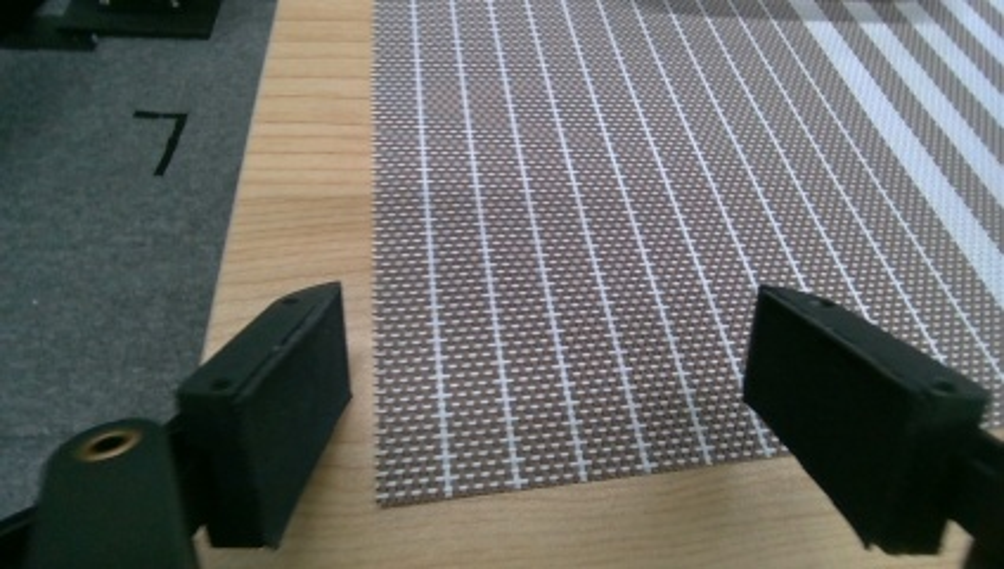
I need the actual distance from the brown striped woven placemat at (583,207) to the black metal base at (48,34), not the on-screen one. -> 144.2 centimeters
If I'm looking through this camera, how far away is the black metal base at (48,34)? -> 107.1 centimeters
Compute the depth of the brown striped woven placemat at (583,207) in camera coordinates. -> 13.0 centimeters
